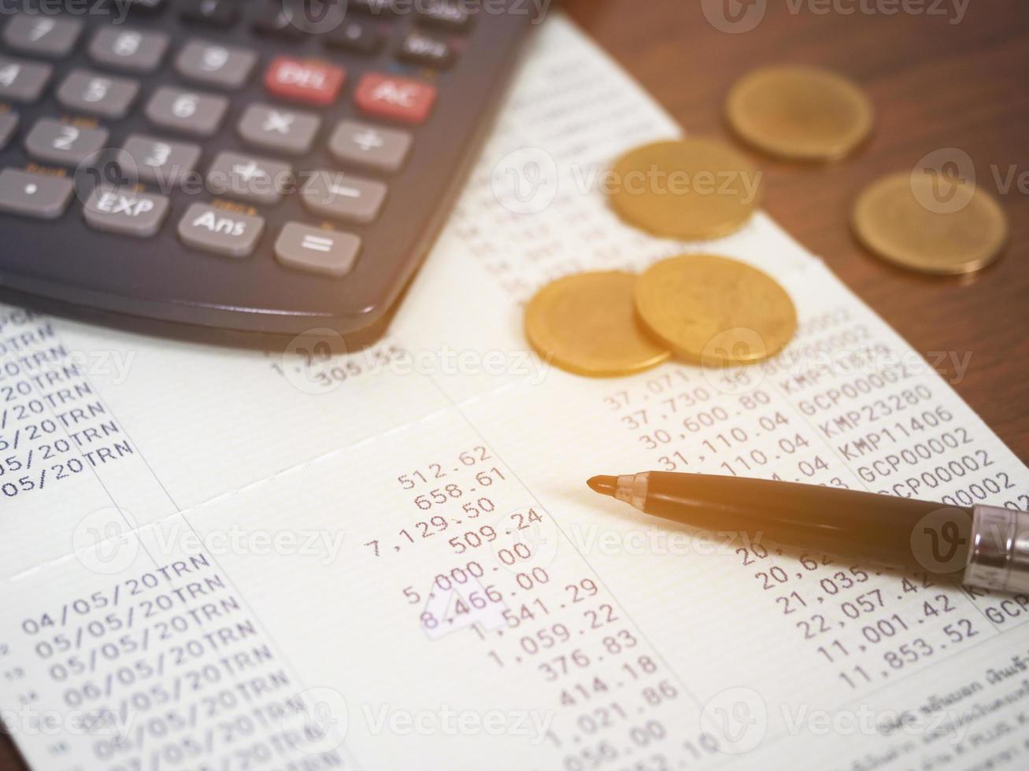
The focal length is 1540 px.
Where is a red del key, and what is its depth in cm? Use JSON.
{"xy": [304, 80], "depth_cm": 22.2}
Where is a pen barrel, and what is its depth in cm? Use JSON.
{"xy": [820, 518], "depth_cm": 18.8}
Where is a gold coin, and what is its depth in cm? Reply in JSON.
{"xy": [716, 309], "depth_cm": 21.3}
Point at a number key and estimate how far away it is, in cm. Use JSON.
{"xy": [64, 142], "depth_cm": 21.3}
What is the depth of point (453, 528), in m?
0.19
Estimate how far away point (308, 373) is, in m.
0.21
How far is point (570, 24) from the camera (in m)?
0.26
